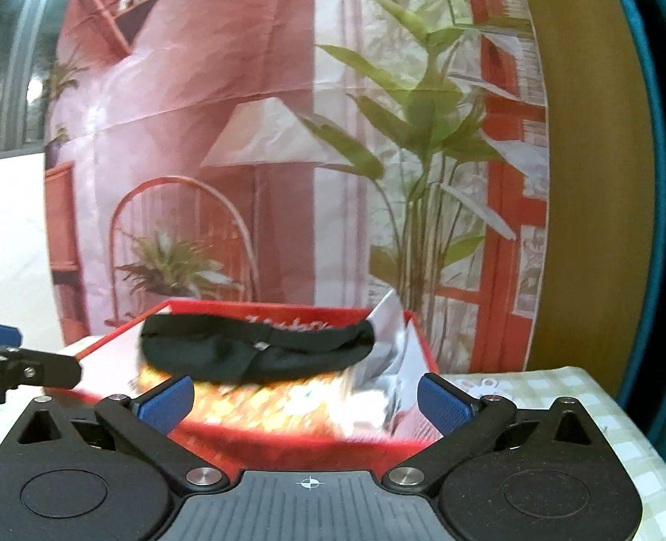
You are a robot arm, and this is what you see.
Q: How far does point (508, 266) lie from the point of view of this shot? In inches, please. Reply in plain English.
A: It's about 19.9 inches away.
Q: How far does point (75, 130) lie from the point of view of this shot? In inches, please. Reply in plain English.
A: It's about 26.5 inches away.
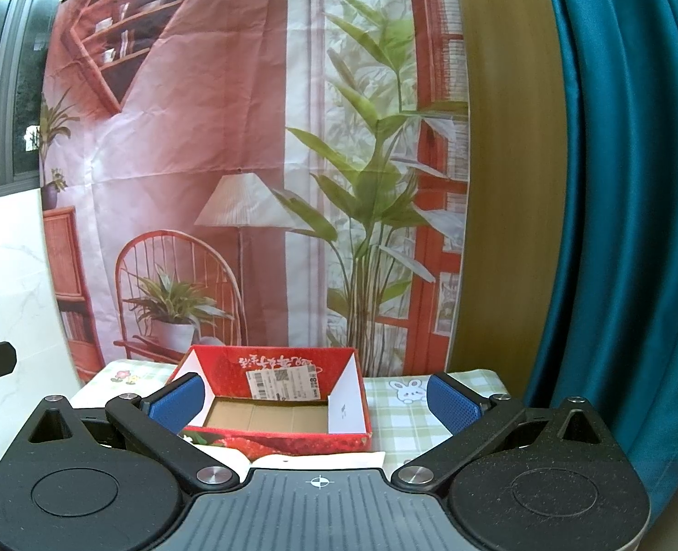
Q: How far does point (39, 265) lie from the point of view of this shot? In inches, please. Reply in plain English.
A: It's about 35.3 inches away.
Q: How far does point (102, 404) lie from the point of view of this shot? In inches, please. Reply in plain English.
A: It's about 21.9 inches away.
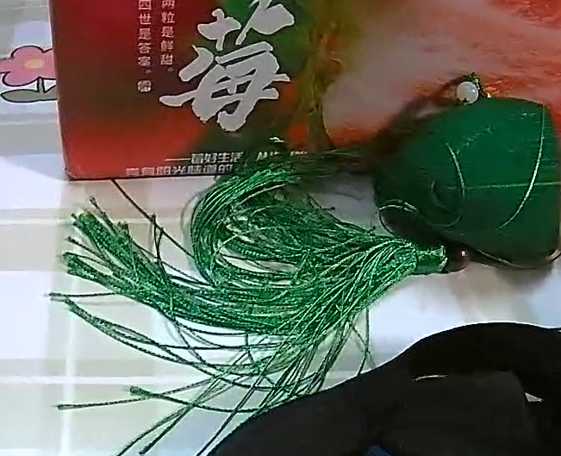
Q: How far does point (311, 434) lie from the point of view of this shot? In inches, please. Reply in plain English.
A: It's about 5.5 inches away.
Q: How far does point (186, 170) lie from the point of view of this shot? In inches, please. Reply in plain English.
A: It's about 9.0 inches away.
